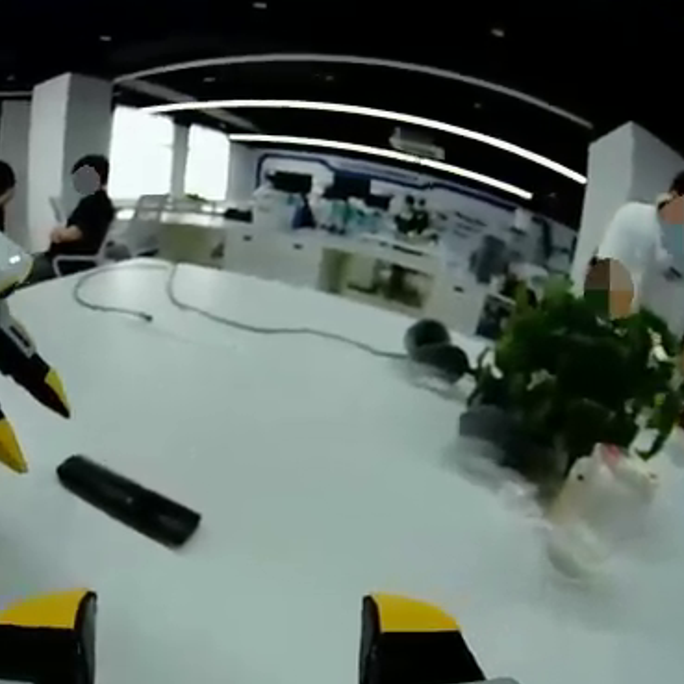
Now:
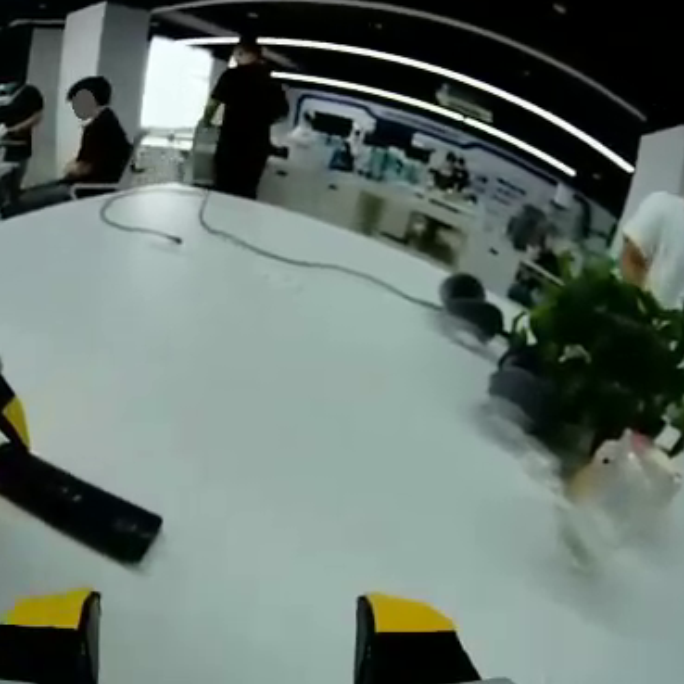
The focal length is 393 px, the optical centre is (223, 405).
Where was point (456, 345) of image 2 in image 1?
[426, 391]
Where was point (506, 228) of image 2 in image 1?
[469, 263]
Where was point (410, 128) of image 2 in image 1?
[368, 177]
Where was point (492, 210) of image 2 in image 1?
[453, 247]
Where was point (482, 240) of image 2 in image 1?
[447, 279]
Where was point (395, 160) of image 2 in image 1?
[356, 210]
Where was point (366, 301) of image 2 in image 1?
[333, 360]
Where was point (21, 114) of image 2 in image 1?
out of view
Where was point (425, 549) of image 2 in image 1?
[407, 591]
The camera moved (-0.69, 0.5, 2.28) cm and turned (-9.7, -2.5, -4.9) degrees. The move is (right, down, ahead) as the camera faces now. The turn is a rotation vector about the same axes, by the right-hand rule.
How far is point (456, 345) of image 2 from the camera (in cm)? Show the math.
Match in image 1: (426, 391)
Lens distortion: too large to triangulate
Depth ~ 56.1 cm
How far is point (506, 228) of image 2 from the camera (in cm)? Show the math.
Match in image 1: (469, 263)
Lens distortion: too large to triangulate
Depth ~ 219.7 cm
